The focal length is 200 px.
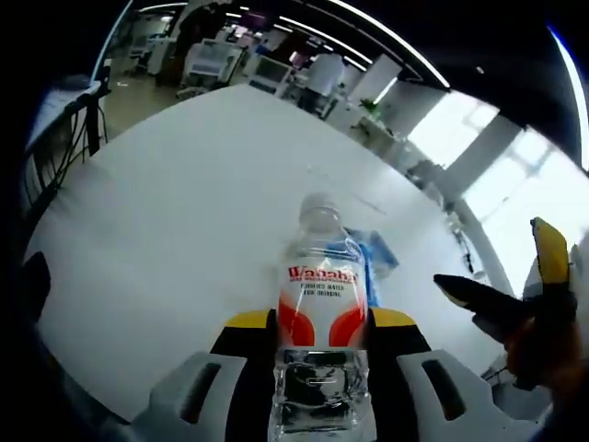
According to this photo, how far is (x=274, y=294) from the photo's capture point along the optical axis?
24.2 centimetres

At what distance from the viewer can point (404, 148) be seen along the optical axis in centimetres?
289.4

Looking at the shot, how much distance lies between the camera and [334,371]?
0.07 meters

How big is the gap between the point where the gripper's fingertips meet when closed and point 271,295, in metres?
0.13

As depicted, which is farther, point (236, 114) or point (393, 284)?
point (236, 114)

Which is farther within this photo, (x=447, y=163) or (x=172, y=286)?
(x=447, y=163)

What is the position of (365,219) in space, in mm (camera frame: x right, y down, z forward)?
(134, -20, 493)

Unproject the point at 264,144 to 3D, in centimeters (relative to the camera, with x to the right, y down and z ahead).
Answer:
(-12.8, -21.6, 46.5)

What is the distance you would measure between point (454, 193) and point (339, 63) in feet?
7.70

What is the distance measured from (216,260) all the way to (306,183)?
0.28 meters

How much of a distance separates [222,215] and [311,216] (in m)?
0.19

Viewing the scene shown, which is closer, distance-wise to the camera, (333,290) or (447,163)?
(333,290)

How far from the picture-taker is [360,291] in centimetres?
9.5

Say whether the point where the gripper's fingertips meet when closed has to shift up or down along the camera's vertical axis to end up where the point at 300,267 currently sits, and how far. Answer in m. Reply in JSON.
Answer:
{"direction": "up", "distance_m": 0.030}

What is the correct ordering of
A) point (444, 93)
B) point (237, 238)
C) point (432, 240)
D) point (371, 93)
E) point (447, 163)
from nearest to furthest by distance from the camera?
point (237, 238), point (432, 240), point (447, 163), point (444, 93), point (371, 93)

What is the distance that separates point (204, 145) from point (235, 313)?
336mm

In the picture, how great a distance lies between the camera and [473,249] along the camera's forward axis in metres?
1.43

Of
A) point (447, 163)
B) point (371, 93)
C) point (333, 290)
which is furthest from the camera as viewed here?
point (371, 93)

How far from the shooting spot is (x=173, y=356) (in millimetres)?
126

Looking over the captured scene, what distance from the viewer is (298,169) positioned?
1.539 ft

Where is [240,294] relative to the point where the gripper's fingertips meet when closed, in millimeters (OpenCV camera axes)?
(-87, 31, 93)

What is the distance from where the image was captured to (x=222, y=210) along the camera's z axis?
10.90 inches

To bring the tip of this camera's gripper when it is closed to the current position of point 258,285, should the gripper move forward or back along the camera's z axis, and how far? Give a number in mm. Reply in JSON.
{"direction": "forward", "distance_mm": 112}

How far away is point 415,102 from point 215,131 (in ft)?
17.66

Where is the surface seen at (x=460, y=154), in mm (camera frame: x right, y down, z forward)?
(2445, -1216, 2406)

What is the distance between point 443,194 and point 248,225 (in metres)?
2.67

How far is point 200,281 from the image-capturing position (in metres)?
0.20
